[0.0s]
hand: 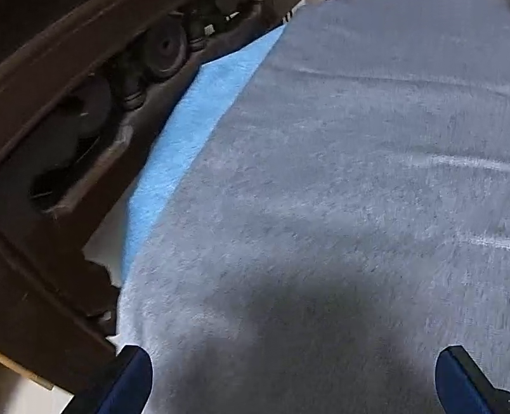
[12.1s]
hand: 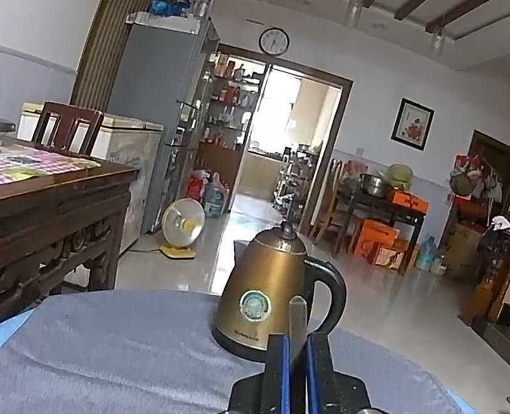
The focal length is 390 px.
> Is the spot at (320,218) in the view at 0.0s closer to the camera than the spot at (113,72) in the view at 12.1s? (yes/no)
Yes.
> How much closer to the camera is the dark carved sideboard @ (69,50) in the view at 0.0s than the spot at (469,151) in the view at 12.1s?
4480 mm.
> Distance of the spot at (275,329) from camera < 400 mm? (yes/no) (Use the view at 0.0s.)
Yes.
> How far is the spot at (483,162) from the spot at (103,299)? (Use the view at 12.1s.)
About 5359 mm.
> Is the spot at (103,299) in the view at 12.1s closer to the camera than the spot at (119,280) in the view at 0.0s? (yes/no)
No.
